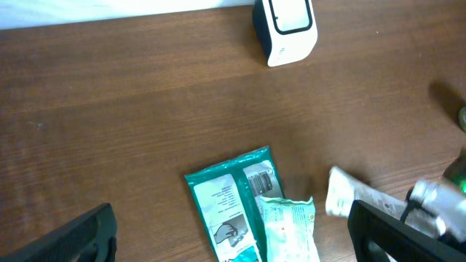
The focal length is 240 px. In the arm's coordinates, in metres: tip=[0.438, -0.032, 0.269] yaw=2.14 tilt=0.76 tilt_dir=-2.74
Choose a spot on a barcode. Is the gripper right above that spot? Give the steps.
Barcode: pixel (259, 180)
Going straight down, the gripper lands at: (203, 205)
Offset right in the image ~ 0.084 m
Offset up in the image ~ 0.037 m
Image right, in the arm's axes = (cos(yaw), sin(yaw)) = (cos(2.14), sin(2.14)) = (-0.539, 0.842)
Image up, in the arm's axes = (-sin(yaw), cos(yaw)) = (-0.842, -0.539)
Move = offset right * image right + offset up * image up = 0.084 * (-0.539, 0.842) + 0.037 * (-0.842, -0.539) = (-0.076, 0.051) m
Goal = tip + move = (0.438, -0.032) + (-0.076, 0.051) = (0.362, 0.019) m
Distance to move = sqrt((-0.076)**2 + 0.051**2) = 0.092 m
Lined up (within 0.02 m)? 0.092 >= 0.02, so no
